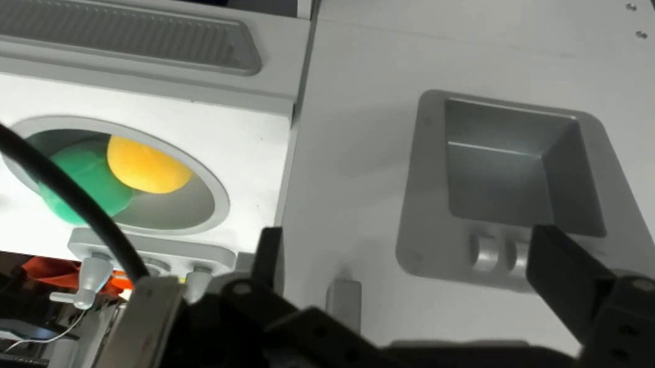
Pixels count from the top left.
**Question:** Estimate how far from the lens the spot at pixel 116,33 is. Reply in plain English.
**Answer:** The distance from the camera to the spot at pixel 116,33 comes out to 26.9 cm.

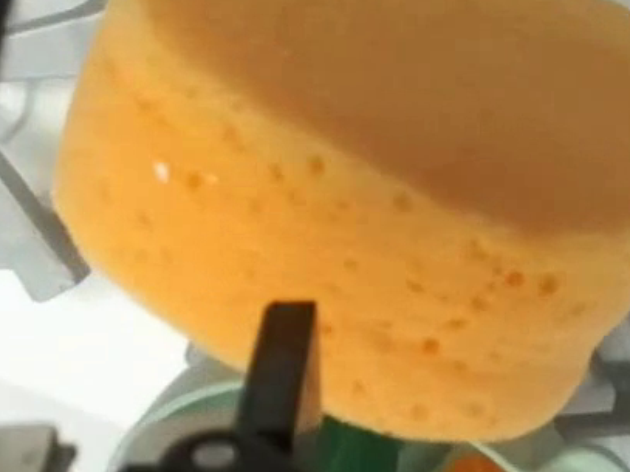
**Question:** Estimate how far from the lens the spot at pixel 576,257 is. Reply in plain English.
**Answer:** The distance from the camera to the spot at pixel 576,257 comes out to 18.6 cm.

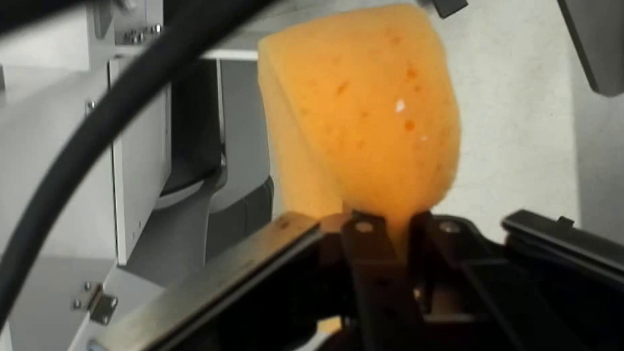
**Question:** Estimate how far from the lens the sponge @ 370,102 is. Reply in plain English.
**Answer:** The distance from the camera to the sponge @ 370,102 comes out to 13.6 cm.

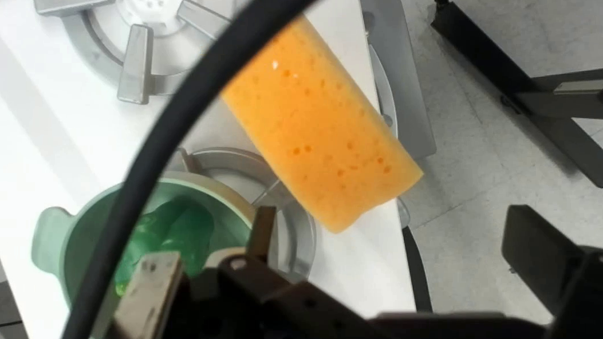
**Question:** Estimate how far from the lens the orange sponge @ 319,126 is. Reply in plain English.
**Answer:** The distance from the camera to the orange sponge @ 319,126 comes out to 18.7 cm.

